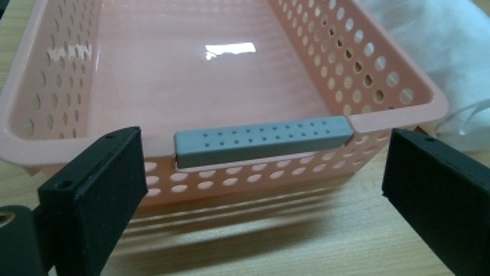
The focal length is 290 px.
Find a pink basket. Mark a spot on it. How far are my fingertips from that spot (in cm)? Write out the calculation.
Where the fingertips would meet: pixel (264, 143), depth: about 11.4 cm
Pink basket: pixel (168, 48), depth: about 27.7 cm
Ahead = object depth - fingertip depth = 27.7 - 11.4 = 16.3 cm
Right of the fingertips: about -7.8 cm
Down from the fingertips: about -8.0 cm
Total distance = sqrt(ahead^2 + right^2 + down^2) = sqrt(16.3^2 + (-7.8)^2 + (-8.0)^2) = 19.8 cm
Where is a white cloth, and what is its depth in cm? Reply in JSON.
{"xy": [462, 48], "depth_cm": 21.0}
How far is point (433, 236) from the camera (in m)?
0.078
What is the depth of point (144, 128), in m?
0.217
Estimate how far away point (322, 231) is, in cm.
18.7
